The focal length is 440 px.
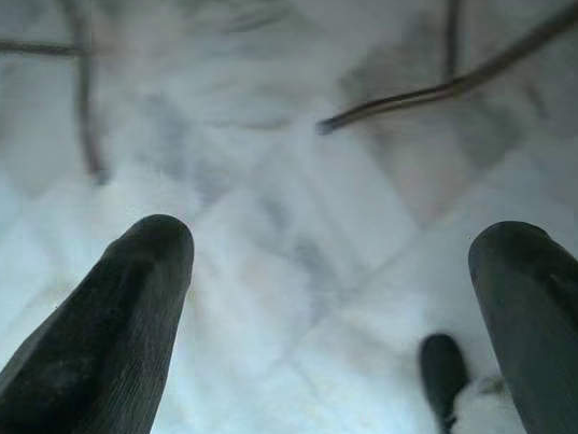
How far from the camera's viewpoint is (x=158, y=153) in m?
0.841

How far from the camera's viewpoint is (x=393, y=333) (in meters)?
0.676

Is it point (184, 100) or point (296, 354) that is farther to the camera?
point (184, 100)

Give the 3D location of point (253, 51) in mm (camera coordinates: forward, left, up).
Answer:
(873, 70, 328)

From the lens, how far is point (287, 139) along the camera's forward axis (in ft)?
2.680

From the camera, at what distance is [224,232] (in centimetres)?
76.7

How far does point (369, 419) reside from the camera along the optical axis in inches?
25.57

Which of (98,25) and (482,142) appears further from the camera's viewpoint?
(98,25)

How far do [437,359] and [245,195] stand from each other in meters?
0.412

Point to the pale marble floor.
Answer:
[276, 179]

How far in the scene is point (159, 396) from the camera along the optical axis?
86mm

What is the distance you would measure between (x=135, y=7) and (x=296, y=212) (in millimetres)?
574

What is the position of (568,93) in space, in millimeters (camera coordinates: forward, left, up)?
(825, -537, 238)

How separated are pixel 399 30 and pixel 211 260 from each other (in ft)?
1.857

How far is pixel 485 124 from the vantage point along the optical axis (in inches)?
31.95

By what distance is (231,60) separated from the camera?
0.873 metres

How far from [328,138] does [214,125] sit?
219 millimetres

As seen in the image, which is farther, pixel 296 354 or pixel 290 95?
pixel 290 95
